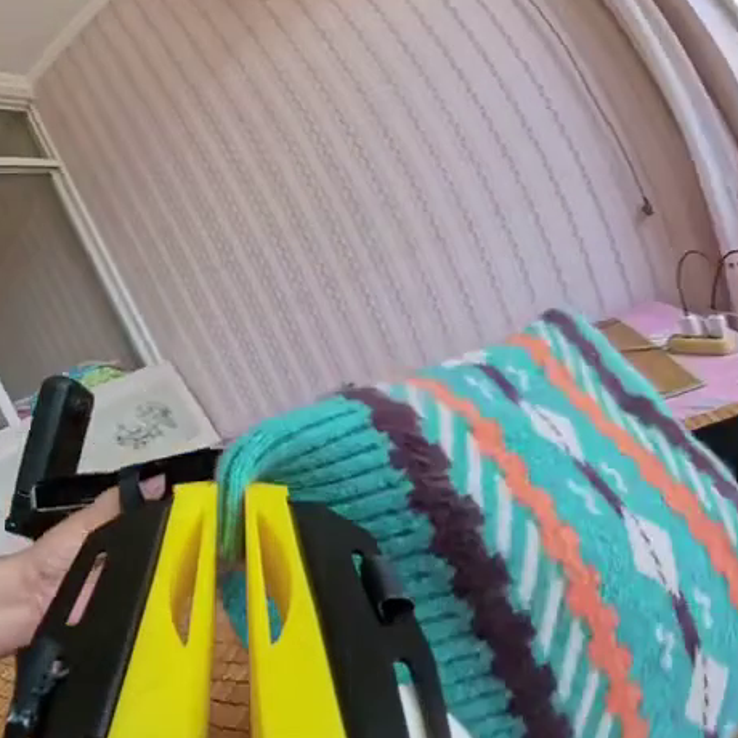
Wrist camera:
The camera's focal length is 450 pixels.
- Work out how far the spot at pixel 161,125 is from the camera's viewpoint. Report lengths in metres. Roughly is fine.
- 1.89 m
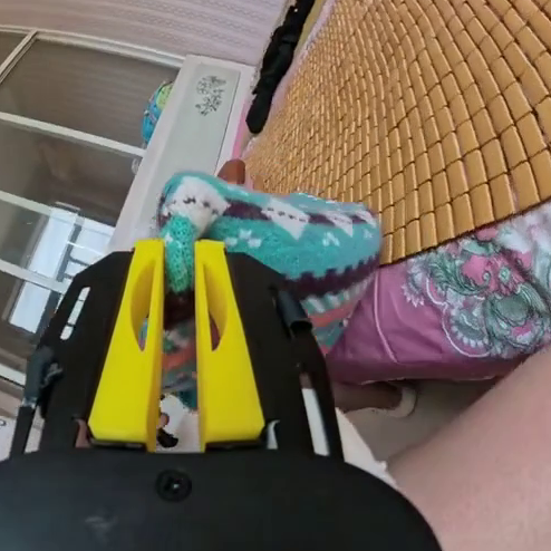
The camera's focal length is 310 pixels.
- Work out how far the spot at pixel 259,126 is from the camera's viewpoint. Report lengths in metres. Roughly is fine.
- 1.33 m
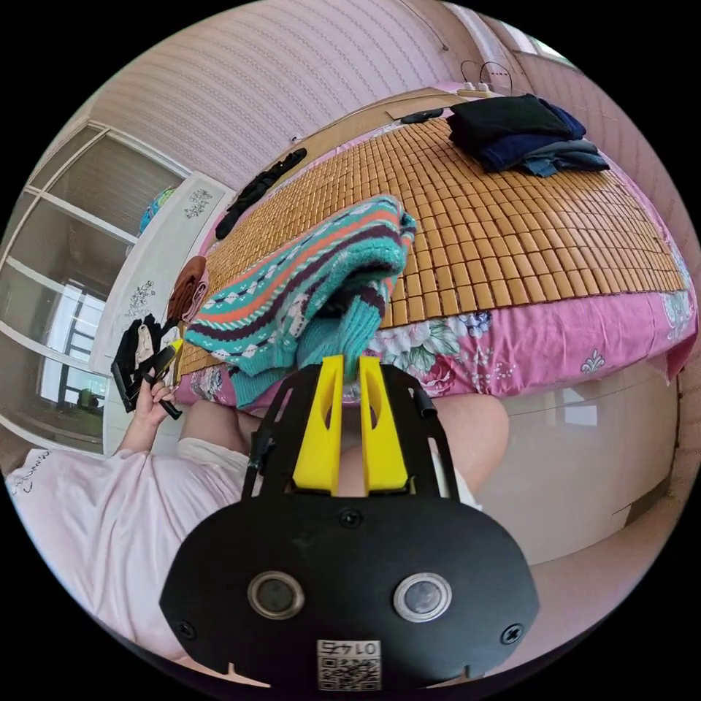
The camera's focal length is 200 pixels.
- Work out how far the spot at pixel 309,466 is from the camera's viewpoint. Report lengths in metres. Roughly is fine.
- 0.06 m
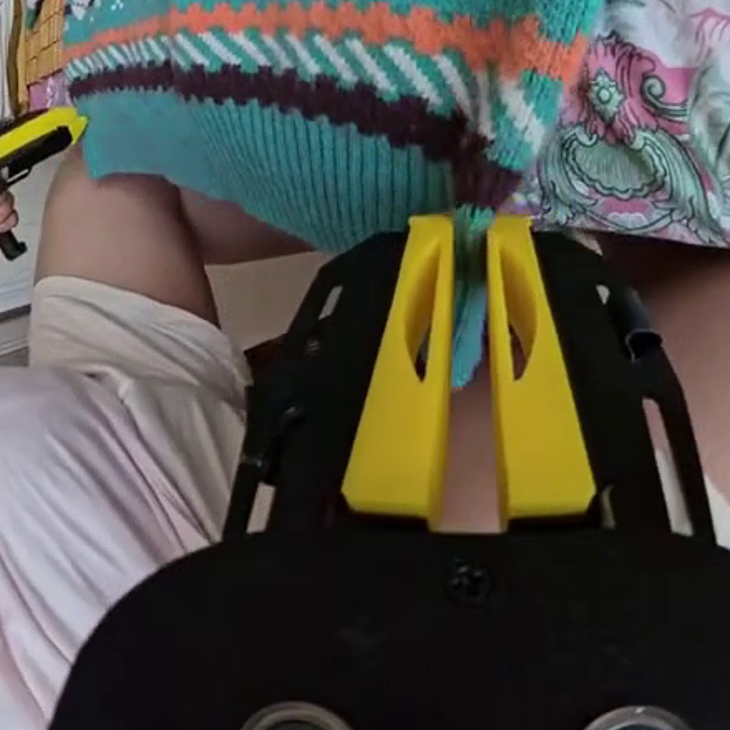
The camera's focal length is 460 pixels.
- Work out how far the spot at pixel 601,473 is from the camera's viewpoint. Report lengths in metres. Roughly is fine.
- 0.06 m
